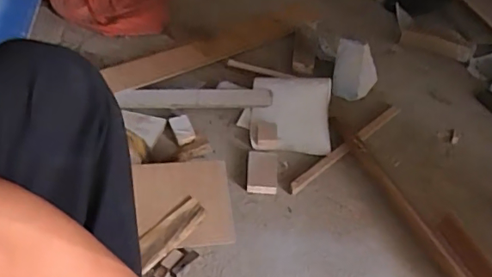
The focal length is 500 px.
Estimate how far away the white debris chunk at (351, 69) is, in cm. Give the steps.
Opposite edges: (354, 40), (354, 100)
True size ≈ 13.9 cm
Size in the image = 100 - 40 = 60 px
Depth = focal length · true size / size in the image = 500 · 13.9 / 60 = 115.8 cm
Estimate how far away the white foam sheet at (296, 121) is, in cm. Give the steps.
Opposite edges: (250, 115), (328, 115)
True size ≈ 16.7 cm
Size in the image = 328 - 250 = 78 px
Depth = focal length · true size / size in the image = 500 · 16.7 / 78 = 107.1 cm
